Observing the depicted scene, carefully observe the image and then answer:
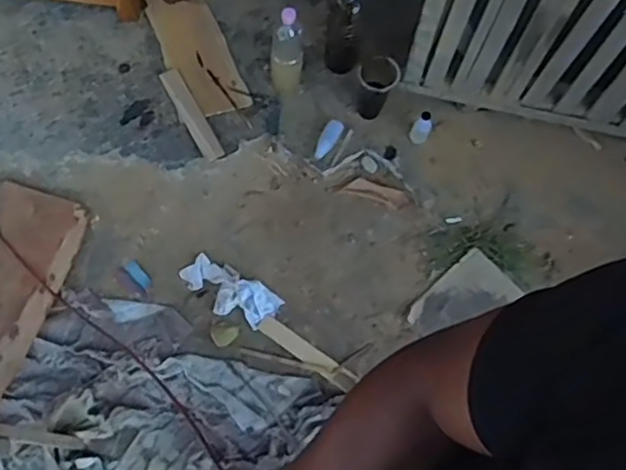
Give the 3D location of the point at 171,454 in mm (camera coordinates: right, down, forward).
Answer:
(-312, 473, 1431)

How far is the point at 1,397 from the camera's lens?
1428 mm

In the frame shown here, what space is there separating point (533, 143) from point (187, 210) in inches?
32.85

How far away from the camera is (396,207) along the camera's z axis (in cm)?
156.5

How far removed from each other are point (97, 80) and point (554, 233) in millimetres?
1164

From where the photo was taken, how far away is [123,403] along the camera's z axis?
4.752 feet

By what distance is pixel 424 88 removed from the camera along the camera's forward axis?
1.506 meters

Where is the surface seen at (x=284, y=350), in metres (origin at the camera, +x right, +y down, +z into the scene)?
(-0.071, 0.258, 1.508)

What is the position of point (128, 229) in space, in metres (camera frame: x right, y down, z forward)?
(-0.458, -0.014, 1.571)

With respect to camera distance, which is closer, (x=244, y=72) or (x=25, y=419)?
(x=25, y=419)

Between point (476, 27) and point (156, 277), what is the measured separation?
908 millimetres

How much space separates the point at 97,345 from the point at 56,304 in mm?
138

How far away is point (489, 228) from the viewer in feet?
5.108

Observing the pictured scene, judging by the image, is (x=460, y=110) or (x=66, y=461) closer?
(x=66, y=461)

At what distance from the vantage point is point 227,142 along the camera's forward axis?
1569 millimetres

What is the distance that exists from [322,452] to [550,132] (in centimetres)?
124.7

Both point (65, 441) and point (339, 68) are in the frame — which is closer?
point (65, 441)

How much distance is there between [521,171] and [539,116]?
0.440 feet

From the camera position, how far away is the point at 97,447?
1424 mm

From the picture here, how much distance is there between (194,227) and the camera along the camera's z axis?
1567mm

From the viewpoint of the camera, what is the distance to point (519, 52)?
1375 millimetres
